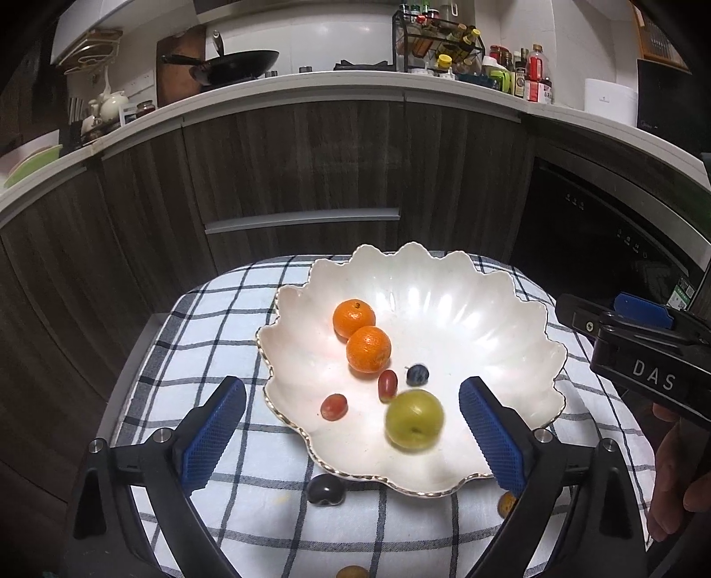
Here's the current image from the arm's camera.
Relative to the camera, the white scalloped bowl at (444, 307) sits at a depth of 32.3 centimetres.
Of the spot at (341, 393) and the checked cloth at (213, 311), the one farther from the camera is the checked cloth at (213, 311).
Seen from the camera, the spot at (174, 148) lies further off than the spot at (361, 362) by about 30.2 centimetres.
